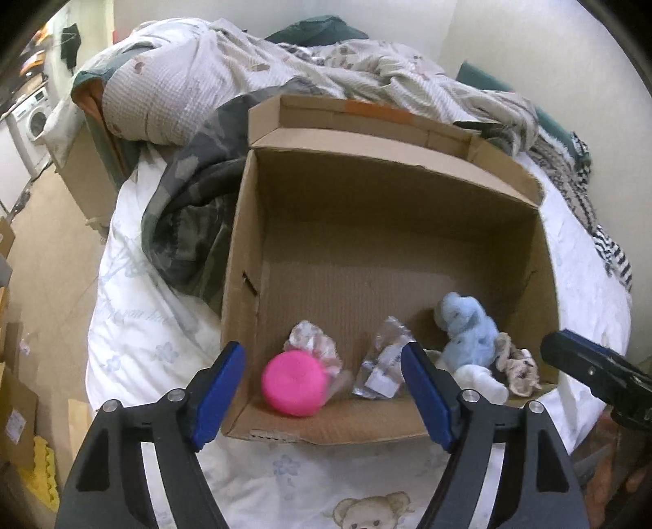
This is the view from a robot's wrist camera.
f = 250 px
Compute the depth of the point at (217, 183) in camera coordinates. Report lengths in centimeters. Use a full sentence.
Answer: The point at (217, 183) sits 23.6 cm from the camera.
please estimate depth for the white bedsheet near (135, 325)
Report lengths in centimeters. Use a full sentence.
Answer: In this image, the depth of the white bedsheet near (135, 325) is roughly 20.1 cm.
